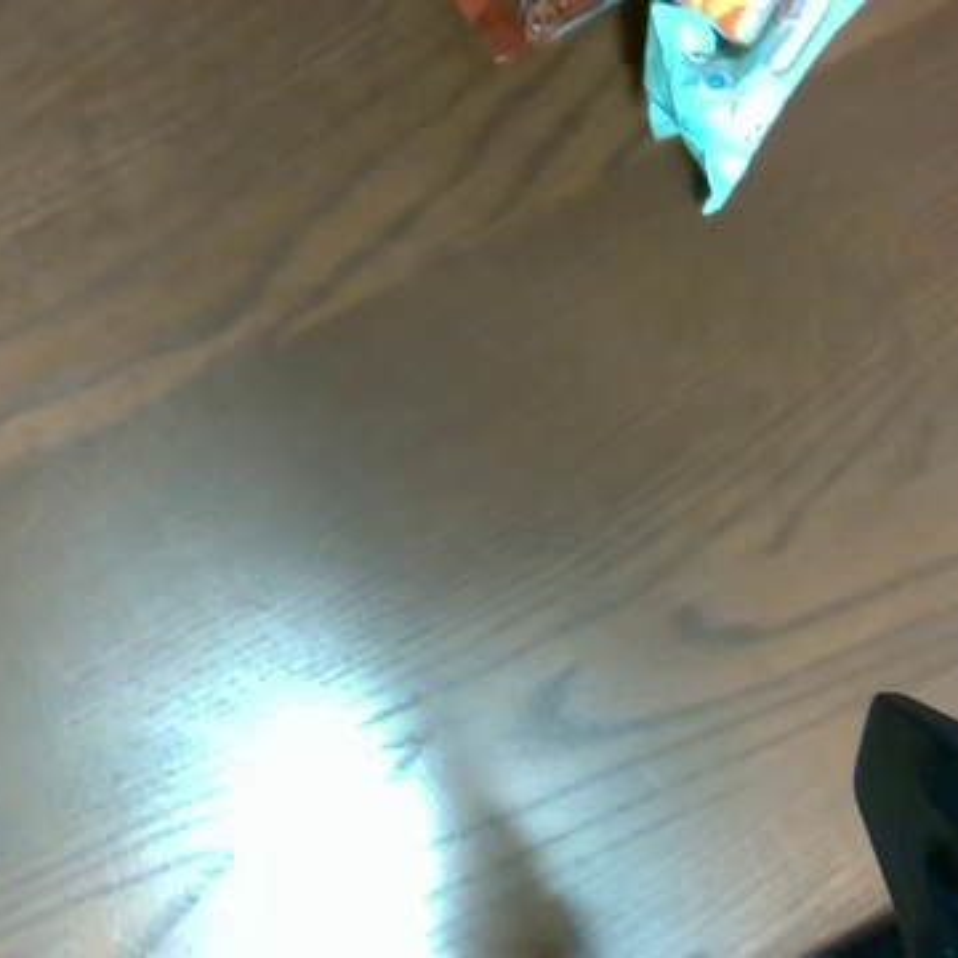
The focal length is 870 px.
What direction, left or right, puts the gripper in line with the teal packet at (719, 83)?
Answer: right
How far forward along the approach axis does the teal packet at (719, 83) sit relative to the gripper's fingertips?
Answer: 10.4 in
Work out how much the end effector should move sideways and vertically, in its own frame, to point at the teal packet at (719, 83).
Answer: right 4.4 in; up 2.8 in
